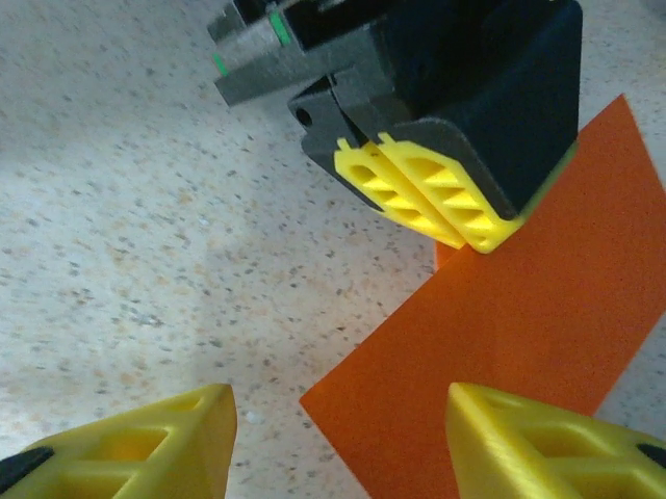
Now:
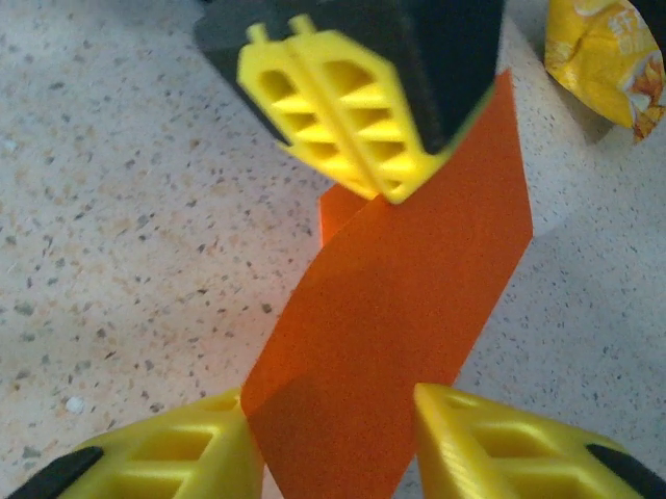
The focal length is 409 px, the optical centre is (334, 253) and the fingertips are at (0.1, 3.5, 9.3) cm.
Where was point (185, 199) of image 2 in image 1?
[325, 251]
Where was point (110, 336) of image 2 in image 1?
[273, 364]
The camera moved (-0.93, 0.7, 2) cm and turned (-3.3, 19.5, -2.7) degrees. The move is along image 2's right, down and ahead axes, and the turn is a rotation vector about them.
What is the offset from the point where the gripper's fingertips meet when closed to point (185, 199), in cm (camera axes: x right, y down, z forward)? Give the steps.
Match in image 1: (325, 251)
Lens distortion: small
Without the rotation = (325, 251) rotated by (3.3, -19.5, 2.7) degrees = (180, 222)
Disparity in y = 222 - 199 = 23 px
Pixels from centre = 222 - 253 = -31 px
Depth = (focal length × move down - pixels from centre × move ahead) / disparity = (409 × 0.7 - (-31) × 2) / 23 = (286.3 - (-62)) / 23 = 348.3 / 23 = 15.1 cm
Right of the camera = (x - centre x) × depth / focal length = (185 - 334) × 15.1 / 409 = -5.5 cm
Down from the camera = (y - centre y) × depth / focal length = (199 - 253) × 15.1 / 409 = -2.0 cm
Offset = (right, down, depth) - fingertips = (-5.5, -2.0, 15.1) - (0.1, 3.5, 9.3) = (-5.6, -5.5, 5.8) cm
If I closed now, would that point be between the fingertips? no
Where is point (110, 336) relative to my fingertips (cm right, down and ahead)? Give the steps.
Match in image 1: (273, 364)
Lens distortion: small
Without the rotation = (273, 364) rotated by (3.3, -19.5, 2.7) degrees = (113, 344)
Disparity in y = 344 - 336 = 8 px, too small to triangulate
Depth ≈ 12.0 cm
Right of the camera = (x - centre x) × depth / focal length = (110 - 334) × 12.0 / 409 = -6.6 cm
Down from the camera = (y - centre y) × depth / focal length = (336 - 253) × 12.0 / 409 = 2.4 cm
Offset = (right, down, depth) - fingertips = (-6.6, 2.4, 12.0) - (0.1, 3.5, 9.3) = (-6.7, -1.1, 2.7) cm
If I closed now, would that point be between the fingertips? no
